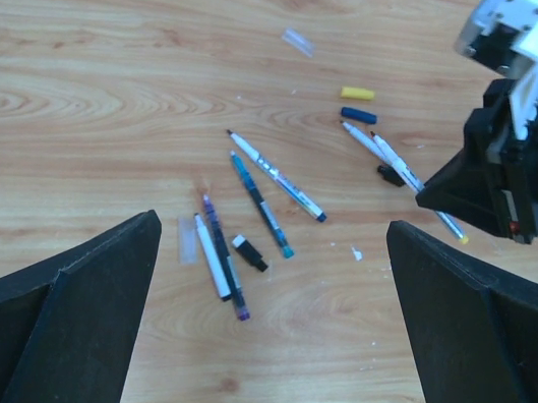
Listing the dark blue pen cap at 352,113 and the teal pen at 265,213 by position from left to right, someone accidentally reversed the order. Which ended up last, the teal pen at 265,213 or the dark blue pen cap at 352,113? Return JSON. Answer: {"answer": "the teal pen"}
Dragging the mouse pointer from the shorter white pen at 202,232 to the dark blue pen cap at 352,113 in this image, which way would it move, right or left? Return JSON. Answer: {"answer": "right"}
